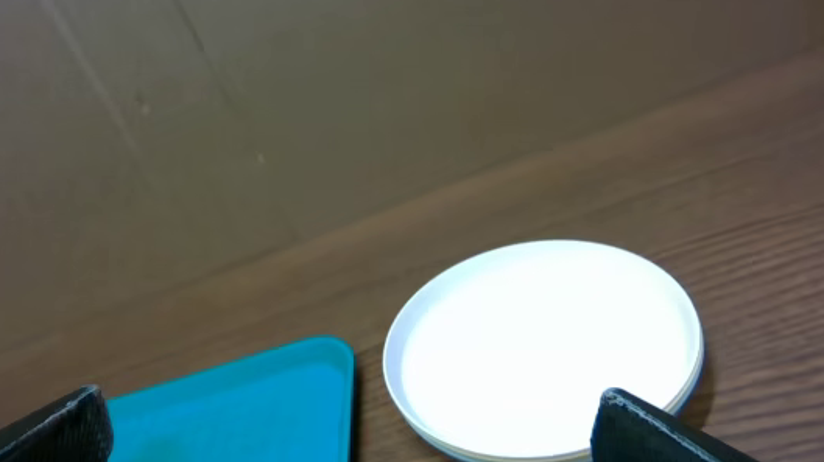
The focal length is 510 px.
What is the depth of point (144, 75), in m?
0.585
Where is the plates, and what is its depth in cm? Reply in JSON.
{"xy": [544, 343], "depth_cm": 33.3}
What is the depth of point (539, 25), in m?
0.544
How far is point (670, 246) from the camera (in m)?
0.368
